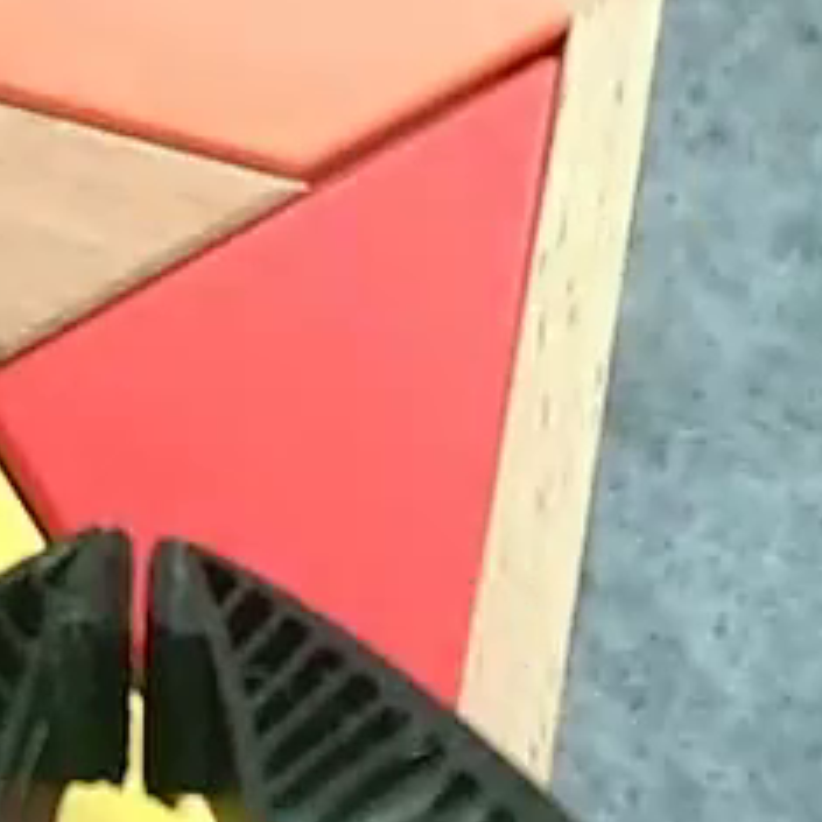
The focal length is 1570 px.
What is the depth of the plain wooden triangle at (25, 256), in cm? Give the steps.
Actual size ≈ 2.4 cm
Edge pixels: (0, 353), (62, 120)
Size in pixels = √((62 - 0)² + (353 - 120)²) = 241 px
Depth = focal length × actual size / size in pixels = 1570 × 2.4 / 241 = 15.6 cm
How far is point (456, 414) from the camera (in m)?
0.150
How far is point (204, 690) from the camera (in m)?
0.110
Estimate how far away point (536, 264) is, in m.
0.155
